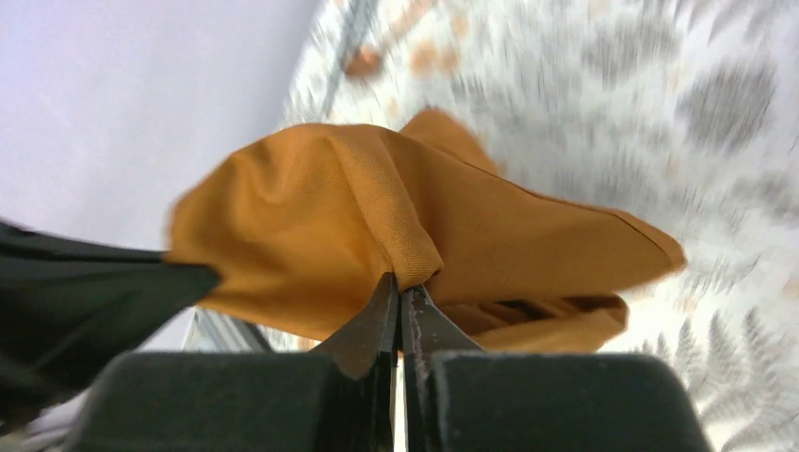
Q: Tell me the gap between the fingertips and the cloth at <553, 259>. (Unit: inches)
A: 2.8 inches
Q: Which way to the copper-brown spoon at <365, 63> from the tool tip, left or right?
A: Left
Q: Does the TCP fall short of the copper-brown spoon at <365, 63> after 40 inches along its heading?
A: No
